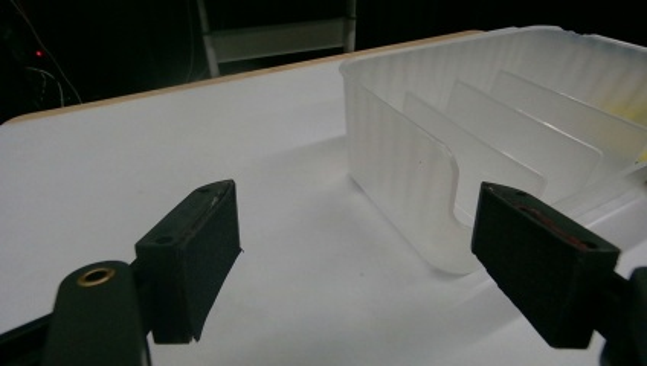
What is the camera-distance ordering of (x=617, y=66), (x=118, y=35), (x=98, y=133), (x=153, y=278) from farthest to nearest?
1. (x=118, y=35)
2. (x=98, y=133)
3. (x=617, y=66)
4. (x=153, y=278)

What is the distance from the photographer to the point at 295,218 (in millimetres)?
241

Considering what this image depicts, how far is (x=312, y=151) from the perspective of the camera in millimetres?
305

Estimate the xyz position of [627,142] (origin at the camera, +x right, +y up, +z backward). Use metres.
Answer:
(0.214, 0.029, -0.231)

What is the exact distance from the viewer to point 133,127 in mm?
333

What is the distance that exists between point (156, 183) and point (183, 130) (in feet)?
0.27

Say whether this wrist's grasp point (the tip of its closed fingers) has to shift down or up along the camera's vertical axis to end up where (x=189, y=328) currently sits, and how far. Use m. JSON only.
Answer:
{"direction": "down", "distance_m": 0.023}

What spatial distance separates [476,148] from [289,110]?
211 millimetres

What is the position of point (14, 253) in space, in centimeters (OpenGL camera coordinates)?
(-20.0, -4.6, -21.3)

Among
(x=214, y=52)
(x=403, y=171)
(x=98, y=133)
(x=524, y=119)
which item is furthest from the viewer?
(x=214, y=52)

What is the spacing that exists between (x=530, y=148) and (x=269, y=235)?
19.9 centimetres

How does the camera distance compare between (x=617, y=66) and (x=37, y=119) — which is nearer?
(x=617, y=66)

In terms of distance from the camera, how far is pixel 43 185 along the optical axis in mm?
265

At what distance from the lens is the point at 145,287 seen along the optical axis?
0.07 meters

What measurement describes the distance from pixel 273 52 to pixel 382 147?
169.2 centimetres

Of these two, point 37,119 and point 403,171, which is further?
point 37,119

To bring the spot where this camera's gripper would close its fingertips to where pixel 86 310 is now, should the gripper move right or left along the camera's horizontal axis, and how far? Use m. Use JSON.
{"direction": "left", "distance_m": 0.048}

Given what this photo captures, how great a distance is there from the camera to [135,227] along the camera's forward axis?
0.23 metres

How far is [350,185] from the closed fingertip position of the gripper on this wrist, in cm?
15.7

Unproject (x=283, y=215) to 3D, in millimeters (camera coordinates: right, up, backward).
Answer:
(-30, -24, -243)

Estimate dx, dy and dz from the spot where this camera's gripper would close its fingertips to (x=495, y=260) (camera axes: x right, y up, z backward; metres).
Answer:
(0.038, -0.014, 0.022)

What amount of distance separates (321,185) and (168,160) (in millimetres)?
138

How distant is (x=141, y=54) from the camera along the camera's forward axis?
1.37 meters

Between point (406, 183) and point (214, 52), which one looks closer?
point (406, 183)

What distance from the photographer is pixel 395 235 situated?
23.0 centimetres

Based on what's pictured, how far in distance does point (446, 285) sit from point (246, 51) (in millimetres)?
1695

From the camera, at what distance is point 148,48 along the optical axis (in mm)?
1413
